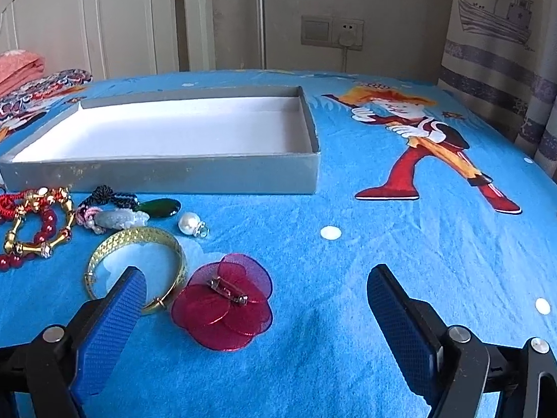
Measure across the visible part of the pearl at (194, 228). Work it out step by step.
Real span ~ 1.9 cm
Edge pixels: (181, 215), (203, 237)
Span in pixels = sqrt((203 - 181)**2 + (237 - 215)**2) = 31 px
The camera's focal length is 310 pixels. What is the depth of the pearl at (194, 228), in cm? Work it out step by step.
Distance from the camera = focal length * real span / span in pixels = 310 * 1.9 / 31 = 19.0 cm
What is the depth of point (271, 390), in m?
0.105
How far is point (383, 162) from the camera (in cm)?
25.6
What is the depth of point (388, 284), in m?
0.096
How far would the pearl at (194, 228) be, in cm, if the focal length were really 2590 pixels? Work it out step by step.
Distance from the camera = focal length * real span / span in pixels = 2590 * 1.9 / 31 = 158.7 cm
